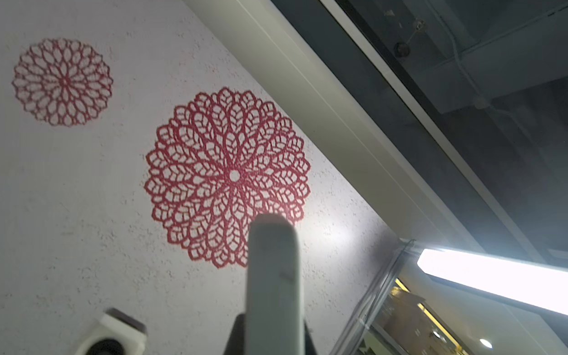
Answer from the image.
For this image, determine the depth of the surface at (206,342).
66.1 centimeters or so.

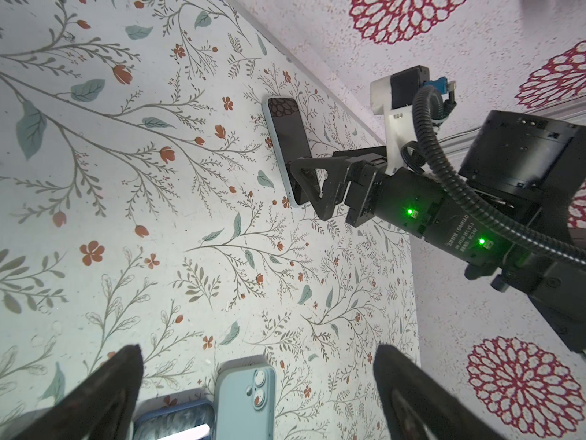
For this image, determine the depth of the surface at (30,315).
14.0 centimeters or so.

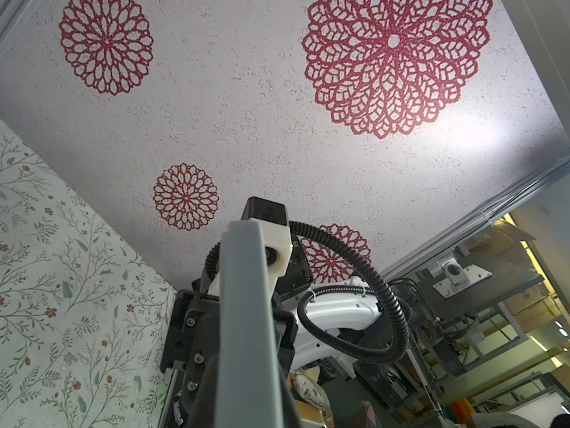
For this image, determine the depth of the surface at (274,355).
7.7 centimeters or so.

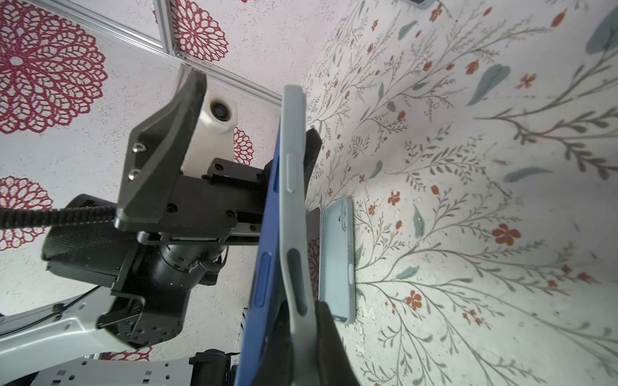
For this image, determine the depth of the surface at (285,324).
7.7 centimeters or so.

